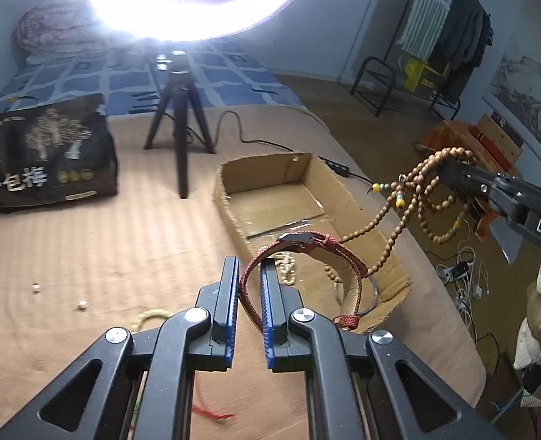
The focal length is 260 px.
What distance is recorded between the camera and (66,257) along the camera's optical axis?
9.56 inches

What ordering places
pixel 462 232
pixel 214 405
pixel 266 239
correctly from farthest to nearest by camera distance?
pixel 462 232
pixel 266 239
pixel 214 405

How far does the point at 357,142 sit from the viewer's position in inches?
51.90

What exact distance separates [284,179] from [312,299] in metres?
0.197

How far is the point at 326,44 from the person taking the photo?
5.223ft

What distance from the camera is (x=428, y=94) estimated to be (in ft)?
5.851

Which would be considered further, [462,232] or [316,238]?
[462,232]

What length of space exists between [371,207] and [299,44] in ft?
5.310

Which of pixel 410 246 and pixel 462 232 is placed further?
pixel 462 232

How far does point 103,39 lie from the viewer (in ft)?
2.081

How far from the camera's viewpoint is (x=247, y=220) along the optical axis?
1.144ft

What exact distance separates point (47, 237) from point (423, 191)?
41.0 cm

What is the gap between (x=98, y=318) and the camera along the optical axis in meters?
0.220

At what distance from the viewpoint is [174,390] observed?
0.049 metres

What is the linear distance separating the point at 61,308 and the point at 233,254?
0.226m

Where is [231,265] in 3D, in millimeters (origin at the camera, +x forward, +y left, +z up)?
(112, 17, -20)

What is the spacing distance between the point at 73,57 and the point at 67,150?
2.545 ft

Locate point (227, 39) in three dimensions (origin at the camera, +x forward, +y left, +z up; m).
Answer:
(1.009, 0.190, 0.866)

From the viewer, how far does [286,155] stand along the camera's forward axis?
0.375 meters

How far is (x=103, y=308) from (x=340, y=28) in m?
2.119

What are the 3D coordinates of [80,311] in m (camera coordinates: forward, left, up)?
(0.214, 0.206, -0.108)

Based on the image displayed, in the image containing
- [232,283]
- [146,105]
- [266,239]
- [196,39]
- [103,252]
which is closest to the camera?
[232,283]

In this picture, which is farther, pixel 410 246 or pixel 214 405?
pixel 410 246
